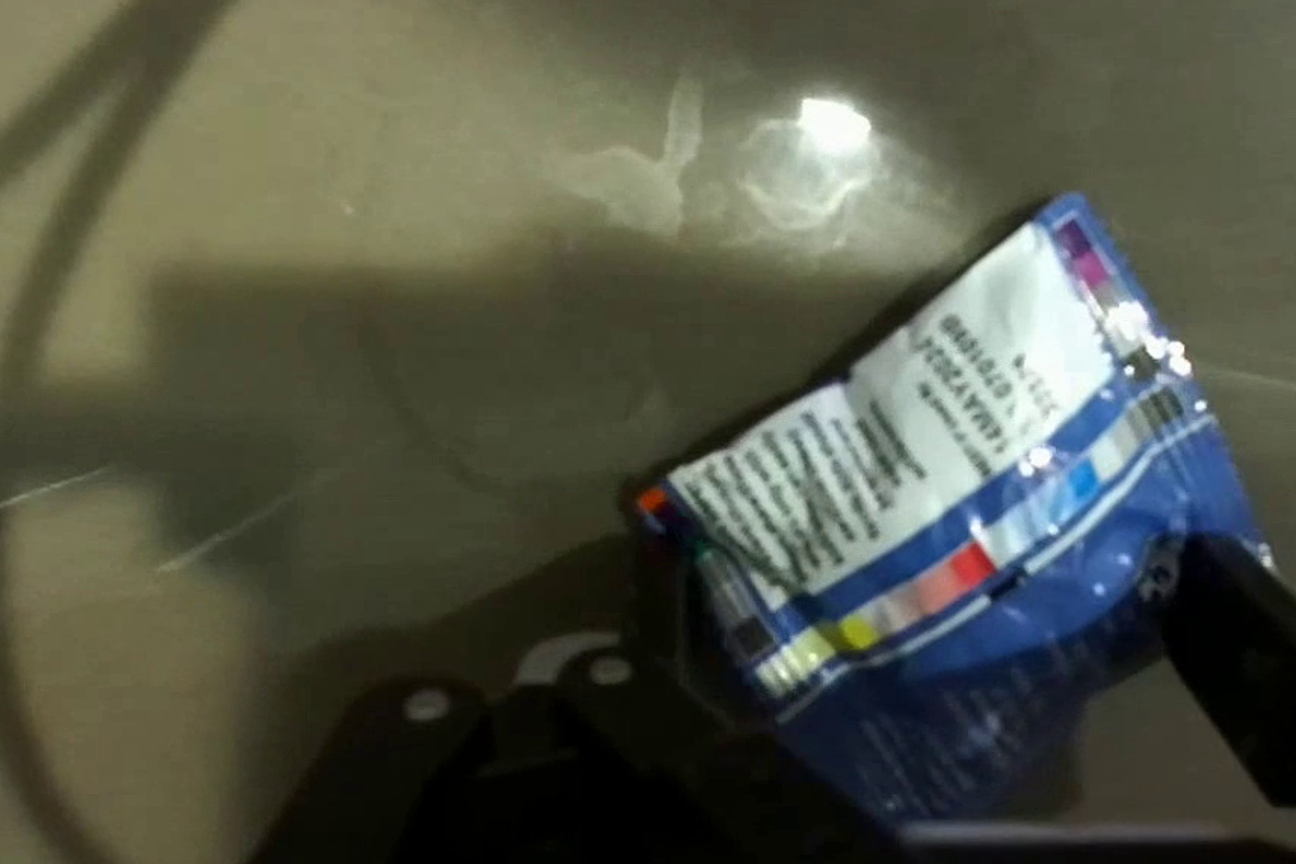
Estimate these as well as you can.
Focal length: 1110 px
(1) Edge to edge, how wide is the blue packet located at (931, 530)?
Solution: ~7.7 centimeters
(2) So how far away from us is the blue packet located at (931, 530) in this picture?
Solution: ~15.6 centimeters
